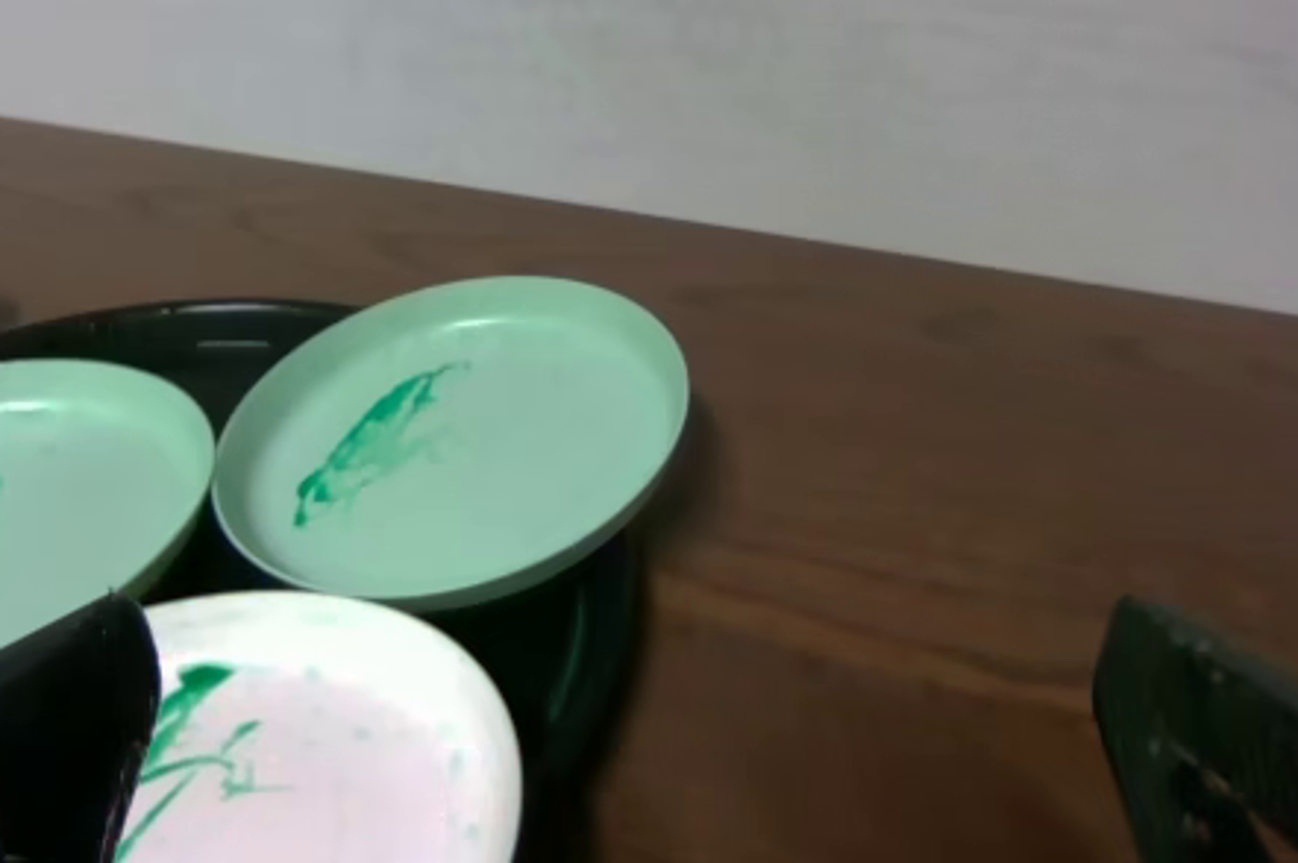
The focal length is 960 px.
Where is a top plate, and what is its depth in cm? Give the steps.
Pixel: (447, 447)
Opposite edges: (224, 522), (683, 368)
Span in pixels = √((683 − 224)² + (522 − 368)²) = 484 px
Actual span ≈ 17.8 cm
Distance from the camera = focal length × actual span / span in pixels = 960 × 17.8 / 484 = 35.3 cm
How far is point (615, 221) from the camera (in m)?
0.627
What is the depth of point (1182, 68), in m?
0.502
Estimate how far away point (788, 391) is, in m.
0.458
